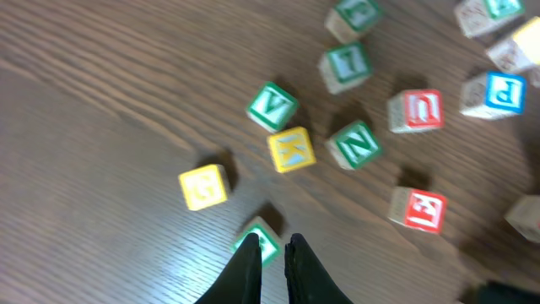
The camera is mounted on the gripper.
Q1. Not the length, the width: how wide is the yellow cube located at x=293, y=156?
A1. Around 3.2 centimetres

Q2. The block located at x=271, y=110 — how wide is it in reality?
A2. Around 3.3 centimetres

Q3. The block located at x=271, y=110 is how far from the camera?
A3. Around 21.9 centimetres

